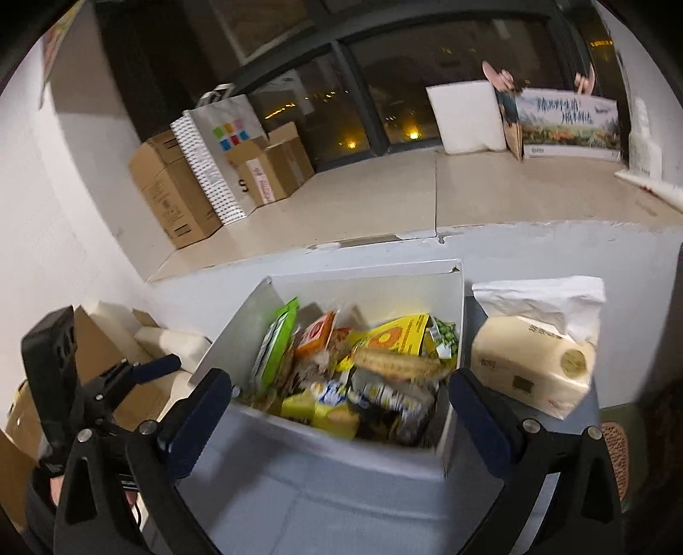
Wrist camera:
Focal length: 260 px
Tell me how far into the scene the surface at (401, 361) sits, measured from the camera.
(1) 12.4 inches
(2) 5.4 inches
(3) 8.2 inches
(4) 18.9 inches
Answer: 3
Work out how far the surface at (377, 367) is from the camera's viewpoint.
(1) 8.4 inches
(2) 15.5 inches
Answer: 1
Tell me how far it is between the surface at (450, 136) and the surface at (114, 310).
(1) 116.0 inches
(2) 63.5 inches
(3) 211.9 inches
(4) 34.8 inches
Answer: 2
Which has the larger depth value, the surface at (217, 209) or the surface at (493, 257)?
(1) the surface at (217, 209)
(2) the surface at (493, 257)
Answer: 1
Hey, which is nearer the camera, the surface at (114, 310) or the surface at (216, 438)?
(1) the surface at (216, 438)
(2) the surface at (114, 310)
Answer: 1
